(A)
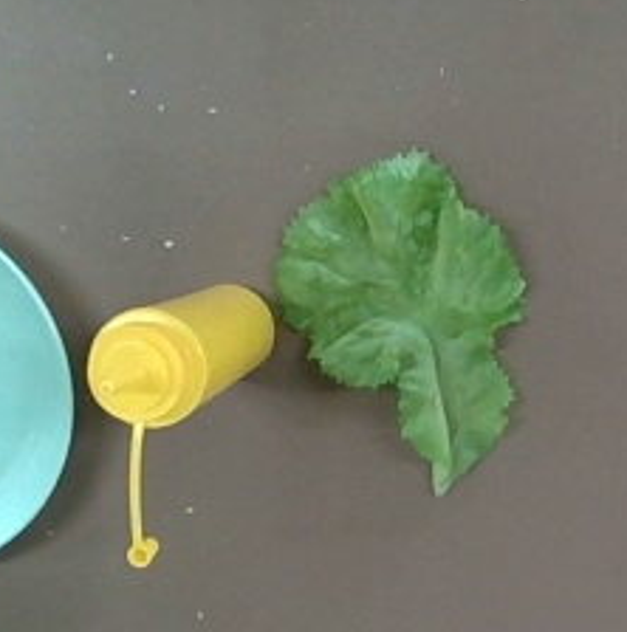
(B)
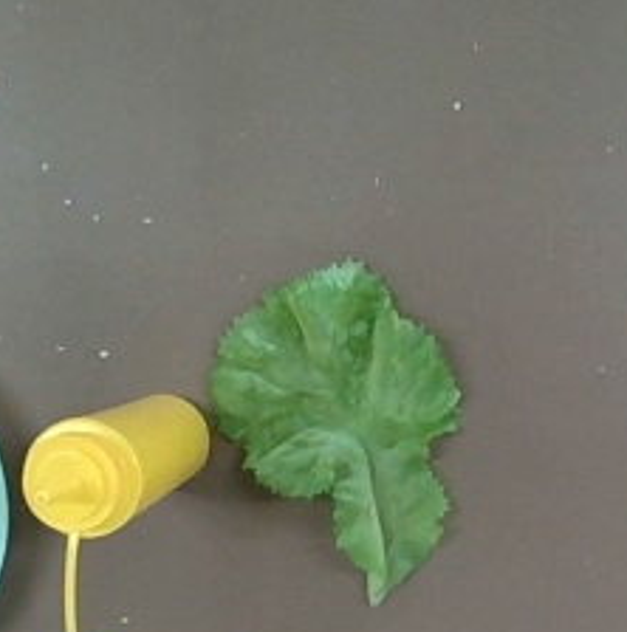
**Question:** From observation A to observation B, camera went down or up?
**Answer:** up

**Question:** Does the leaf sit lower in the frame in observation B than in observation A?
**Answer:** yes

